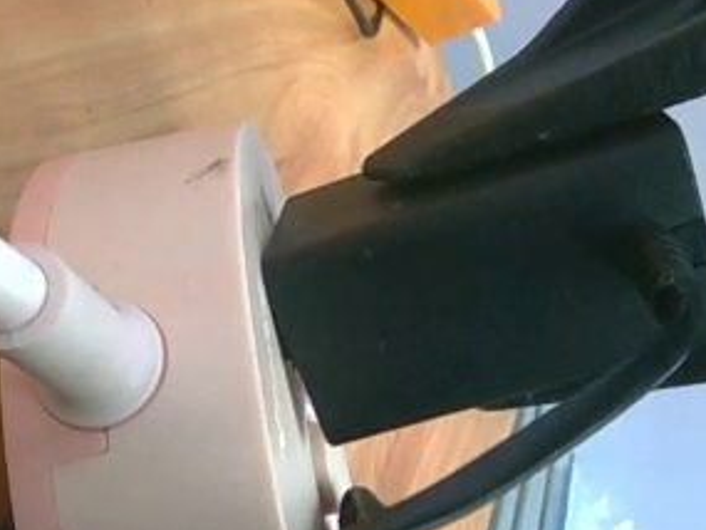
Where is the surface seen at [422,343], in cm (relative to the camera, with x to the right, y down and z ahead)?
(0.8, 0.9, 13.0)

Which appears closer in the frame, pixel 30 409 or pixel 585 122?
pixel 30 409

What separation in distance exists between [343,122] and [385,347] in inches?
9.12

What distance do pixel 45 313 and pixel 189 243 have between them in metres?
0.024

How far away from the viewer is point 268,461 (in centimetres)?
10.4

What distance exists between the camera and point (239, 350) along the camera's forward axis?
107 mm

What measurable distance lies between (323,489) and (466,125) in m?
0.047

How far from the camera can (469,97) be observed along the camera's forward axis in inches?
5.58

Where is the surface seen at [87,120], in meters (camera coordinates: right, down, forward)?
(-0.050, -0.027, 0.199)

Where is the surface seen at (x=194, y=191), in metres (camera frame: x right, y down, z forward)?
(-0.018, -0.008, 0.119)

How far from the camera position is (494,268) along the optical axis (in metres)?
0.127

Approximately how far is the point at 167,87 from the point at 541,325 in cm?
13.2

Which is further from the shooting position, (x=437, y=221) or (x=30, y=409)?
(x=437, y=221)

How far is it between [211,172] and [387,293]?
0.025 meters

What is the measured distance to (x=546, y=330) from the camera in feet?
0.427

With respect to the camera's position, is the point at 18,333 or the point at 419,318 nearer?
the point at 18,333

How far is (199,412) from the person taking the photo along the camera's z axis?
0.105 meters

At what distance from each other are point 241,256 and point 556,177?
3.8 cm

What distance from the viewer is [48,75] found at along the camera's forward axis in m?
0.190

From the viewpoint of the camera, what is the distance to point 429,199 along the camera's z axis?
5.06 inches

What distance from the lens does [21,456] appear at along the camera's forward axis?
105mm
